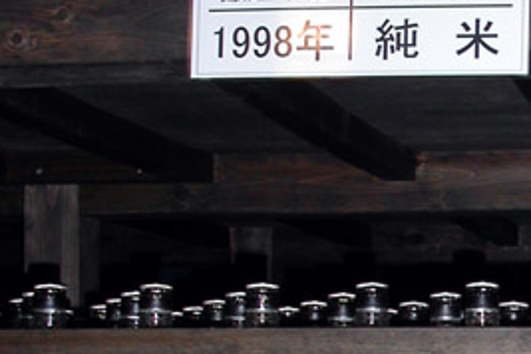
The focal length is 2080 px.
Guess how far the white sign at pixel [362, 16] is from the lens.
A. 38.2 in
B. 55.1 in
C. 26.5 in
B
